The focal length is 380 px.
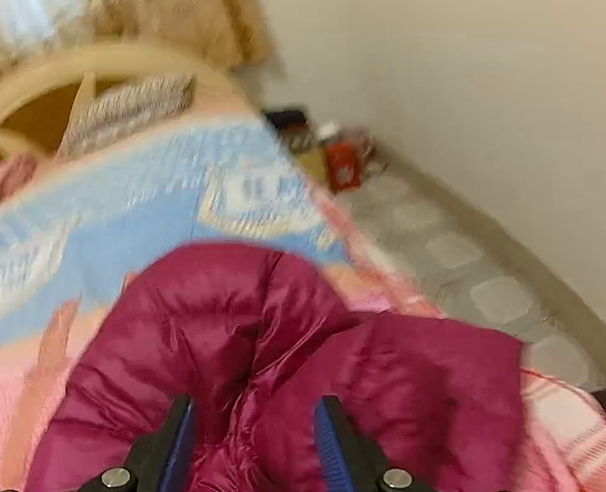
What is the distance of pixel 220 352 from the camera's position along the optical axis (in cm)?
17.2

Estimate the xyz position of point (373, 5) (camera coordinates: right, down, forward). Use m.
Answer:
(0.347, -1.086, 1.422)

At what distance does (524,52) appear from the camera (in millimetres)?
819

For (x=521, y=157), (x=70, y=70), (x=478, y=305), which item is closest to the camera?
(x=521, y=157)

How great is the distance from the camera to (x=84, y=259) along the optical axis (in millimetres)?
515

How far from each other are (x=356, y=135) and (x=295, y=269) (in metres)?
1.947

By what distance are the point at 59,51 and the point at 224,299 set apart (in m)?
1.908

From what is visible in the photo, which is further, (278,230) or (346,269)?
(278,230)

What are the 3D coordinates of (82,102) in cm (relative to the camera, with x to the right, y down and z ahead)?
(-103.2, -75.3, 152.5)

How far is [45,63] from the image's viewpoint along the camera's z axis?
1.363m

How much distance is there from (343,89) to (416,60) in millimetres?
622

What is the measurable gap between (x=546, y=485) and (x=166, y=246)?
1.616 ft

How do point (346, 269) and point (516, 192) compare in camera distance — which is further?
point (516, 192)

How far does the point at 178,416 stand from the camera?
0.298ft

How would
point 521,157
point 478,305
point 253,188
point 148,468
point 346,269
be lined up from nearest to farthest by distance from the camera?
point 148,468 < point 346,269 < point 253,188 < point 521,157 < point 478,305

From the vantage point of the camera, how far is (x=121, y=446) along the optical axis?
15.1 cm

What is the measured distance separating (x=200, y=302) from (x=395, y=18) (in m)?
1.582

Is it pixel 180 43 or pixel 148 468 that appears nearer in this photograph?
pixel 148 468

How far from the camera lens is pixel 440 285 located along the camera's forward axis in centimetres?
127.4

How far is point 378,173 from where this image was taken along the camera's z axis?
2.049m

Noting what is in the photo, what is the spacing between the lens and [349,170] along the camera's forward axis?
1.902m

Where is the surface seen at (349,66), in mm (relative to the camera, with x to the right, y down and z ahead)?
(270, -969, 1862)

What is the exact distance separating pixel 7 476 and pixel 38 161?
1.849 m
